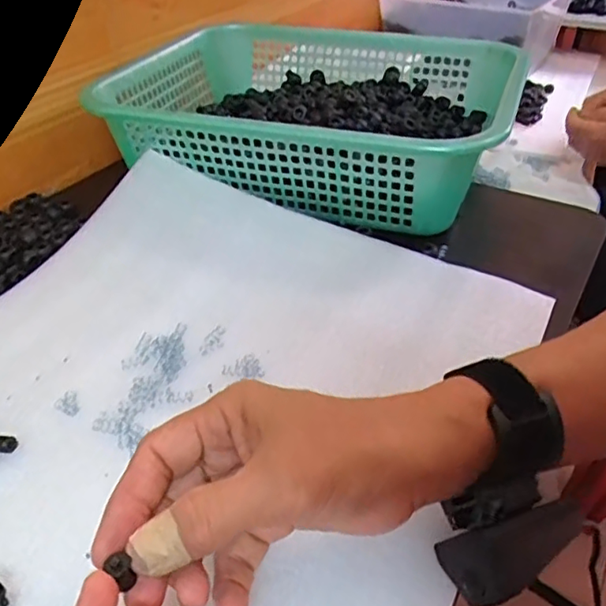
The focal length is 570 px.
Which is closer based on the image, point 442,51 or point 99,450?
point 99,450

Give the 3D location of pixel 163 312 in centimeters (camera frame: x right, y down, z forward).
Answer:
(-10.2, 0.7, 41.7)

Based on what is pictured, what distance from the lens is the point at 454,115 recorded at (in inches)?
25.65

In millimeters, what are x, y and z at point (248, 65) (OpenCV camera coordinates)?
(-71, -310, 742)

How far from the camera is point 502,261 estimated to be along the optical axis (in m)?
0.528

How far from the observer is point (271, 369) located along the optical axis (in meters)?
0.370

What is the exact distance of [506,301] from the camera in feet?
1.361

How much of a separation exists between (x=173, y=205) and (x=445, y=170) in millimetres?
235

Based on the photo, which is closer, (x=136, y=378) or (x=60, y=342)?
(x=136, y=378)

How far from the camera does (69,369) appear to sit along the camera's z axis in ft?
1.248

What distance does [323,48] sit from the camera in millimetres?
704

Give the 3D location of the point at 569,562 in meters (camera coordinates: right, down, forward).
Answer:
(0.475, 0.463, 1.014)

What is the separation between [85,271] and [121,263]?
28 millimetres

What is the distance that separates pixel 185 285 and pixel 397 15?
3.125 feet

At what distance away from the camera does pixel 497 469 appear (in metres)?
0.248

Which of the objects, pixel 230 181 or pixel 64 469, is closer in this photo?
pixel 64 469

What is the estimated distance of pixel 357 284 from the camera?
432 millimetres

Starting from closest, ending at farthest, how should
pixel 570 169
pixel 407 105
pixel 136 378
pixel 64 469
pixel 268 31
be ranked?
pixel 64 469
pixel 136 378
pixel 407 105
pixel 268 31
pixel 570 169

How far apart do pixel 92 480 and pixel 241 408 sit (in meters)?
0.130

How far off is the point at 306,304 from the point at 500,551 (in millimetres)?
223

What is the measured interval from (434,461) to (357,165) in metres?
0.293

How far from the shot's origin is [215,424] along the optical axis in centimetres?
23.4

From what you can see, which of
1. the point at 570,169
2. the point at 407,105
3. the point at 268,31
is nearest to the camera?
the point at 407,105
